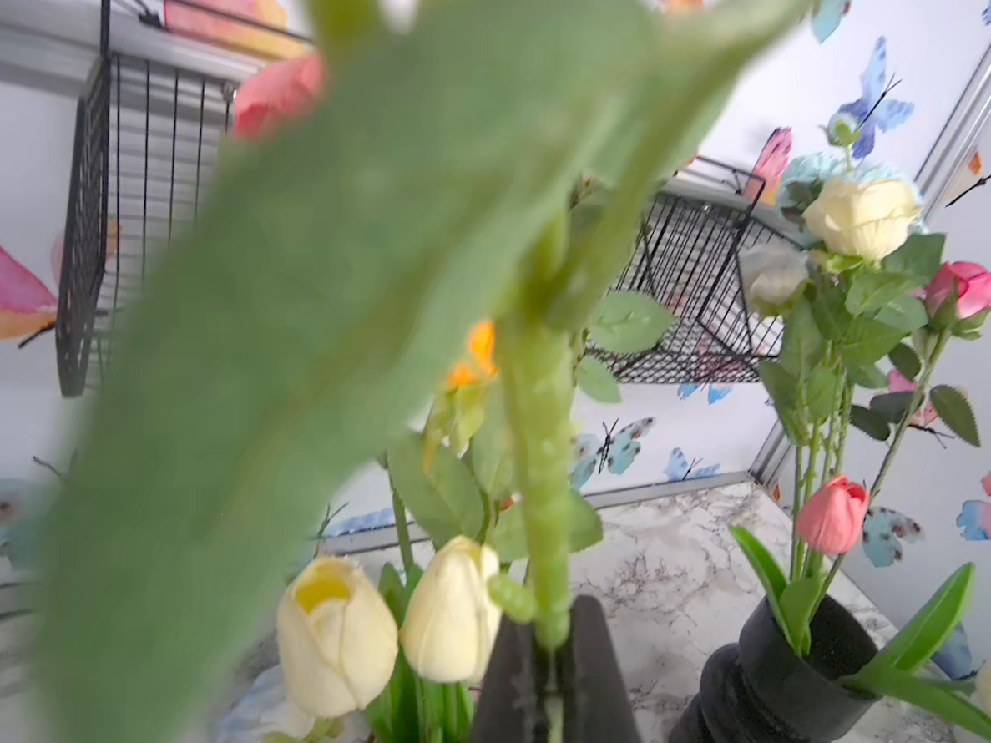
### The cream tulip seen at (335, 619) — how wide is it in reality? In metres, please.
0.035 meters.

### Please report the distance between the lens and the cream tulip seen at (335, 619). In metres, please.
0.167 meters.

